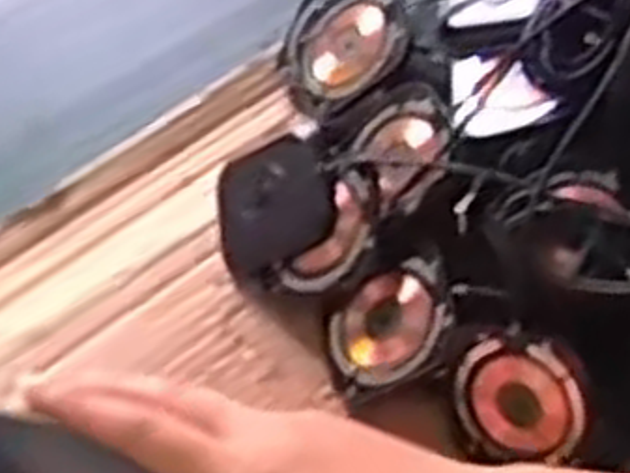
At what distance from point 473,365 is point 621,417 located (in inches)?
2.43

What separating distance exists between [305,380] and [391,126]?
0.116 meters

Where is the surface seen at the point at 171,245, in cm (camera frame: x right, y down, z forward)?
(-6.1, 0.4, 62.7)

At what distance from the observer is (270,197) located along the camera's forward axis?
0.603 meters

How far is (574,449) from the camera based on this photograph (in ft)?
1.752

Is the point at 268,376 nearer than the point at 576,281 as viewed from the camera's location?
No

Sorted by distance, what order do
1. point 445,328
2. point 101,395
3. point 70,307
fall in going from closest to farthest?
point 101,395 < point 445,328 < point 70,307

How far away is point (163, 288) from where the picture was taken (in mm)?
616

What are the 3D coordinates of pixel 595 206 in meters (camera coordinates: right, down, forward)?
(0.110, -0.012, 0.544)

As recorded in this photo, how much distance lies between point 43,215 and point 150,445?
0.199m

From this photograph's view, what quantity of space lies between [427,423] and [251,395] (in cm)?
7.5

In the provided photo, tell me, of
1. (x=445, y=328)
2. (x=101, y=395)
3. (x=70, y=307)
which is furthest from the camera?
(x=70, y=307)

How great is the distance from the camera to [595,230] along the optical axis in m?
0.535

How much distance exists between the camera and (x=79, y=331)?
612mm

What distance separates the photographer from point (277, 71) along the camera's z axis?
668 millimetres

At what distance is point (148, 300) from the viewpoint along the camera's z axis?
0.615m

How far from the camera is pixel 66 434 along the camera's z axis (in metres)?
0.495

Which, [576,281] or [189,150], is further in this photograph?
[189,150]

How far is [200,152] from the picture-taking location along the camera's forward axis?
656 mm

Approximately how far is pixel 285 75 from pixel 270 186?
0.079 meters

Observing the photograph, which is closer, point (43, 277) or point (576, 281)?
point (576, 281)

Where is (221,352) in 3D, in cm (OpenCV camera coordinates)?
(-3.8, 4.8, 59.9)

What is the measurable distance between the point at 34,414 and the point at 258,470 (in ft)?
0.262
